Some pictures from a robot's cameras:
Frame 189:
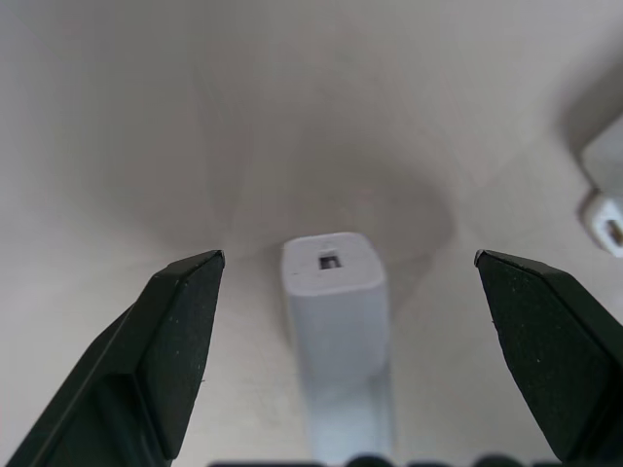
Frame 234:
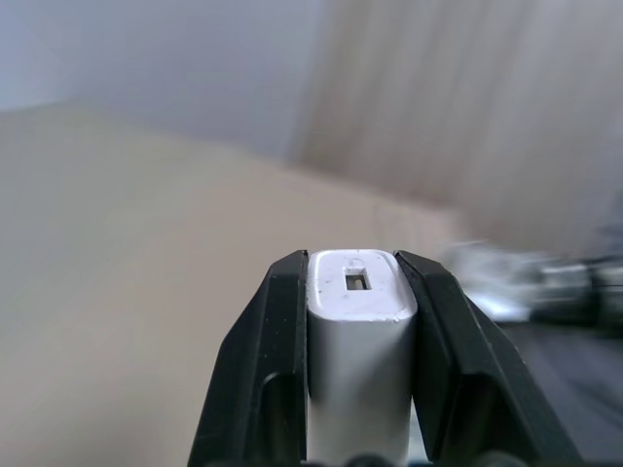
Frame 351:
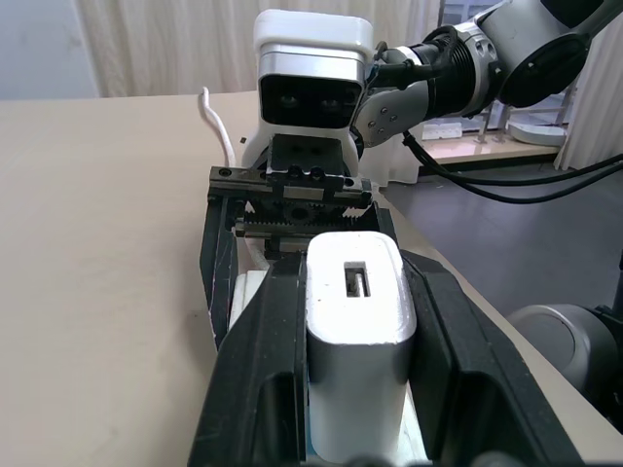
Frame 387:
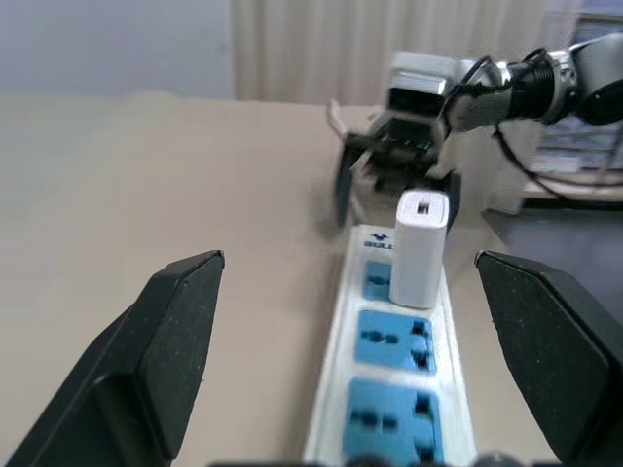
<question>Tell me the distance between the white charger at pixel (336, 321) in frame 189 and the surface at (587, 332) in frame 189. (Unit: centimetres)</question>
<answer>4.7</answer>
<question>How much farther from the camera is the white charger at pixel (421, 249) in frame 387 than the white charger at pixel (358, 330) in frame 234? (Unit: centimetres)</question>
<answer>11.7</answer>
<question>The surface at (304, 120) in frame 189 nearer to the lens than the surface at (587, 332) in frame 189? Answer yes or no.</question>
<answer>No</answer>
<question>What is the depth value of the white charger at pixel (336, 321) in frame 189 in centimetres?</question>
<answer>8.7</answer>
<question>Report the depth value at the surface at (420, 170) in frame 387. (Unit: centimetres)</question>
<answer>30.4</answer>
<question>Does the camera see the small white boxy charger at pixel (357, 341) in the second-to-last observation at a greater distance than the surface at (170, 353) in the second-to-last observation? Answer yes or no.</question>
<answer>No</answer>
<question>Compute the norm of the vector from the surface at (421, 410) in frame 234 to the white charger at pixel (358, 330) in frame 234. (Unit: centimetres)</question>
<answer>1.9</answer>
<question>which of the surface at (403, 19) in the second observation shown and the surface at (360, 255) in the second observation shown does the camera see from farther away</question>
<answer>surface at (403, 19) in the second observation shown</answer>
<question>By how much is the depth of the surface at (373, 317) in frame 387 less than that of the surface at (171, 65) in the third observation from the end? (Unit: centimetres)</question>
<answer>69.8</answer>
